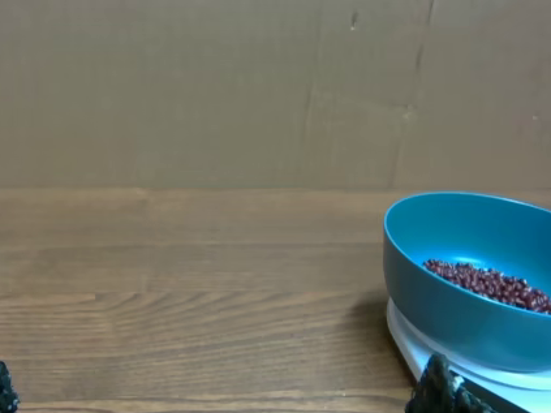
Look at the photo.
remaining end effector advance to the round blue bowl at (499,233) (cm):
27
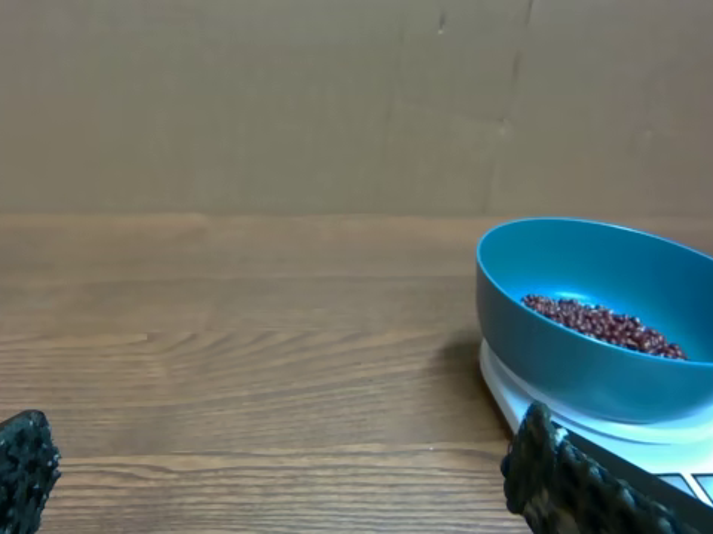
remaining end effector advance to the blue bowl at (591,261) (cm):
28
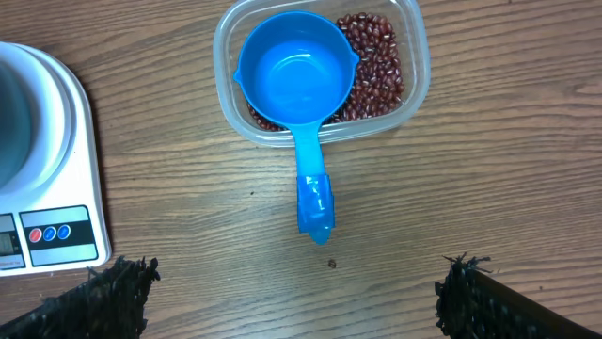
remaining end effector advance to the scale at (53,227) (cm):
17
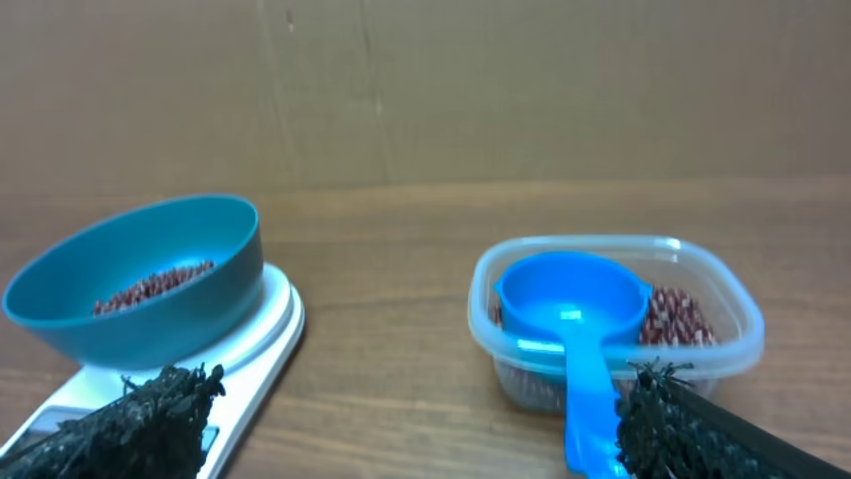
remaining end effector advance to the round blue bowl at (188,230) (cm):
28
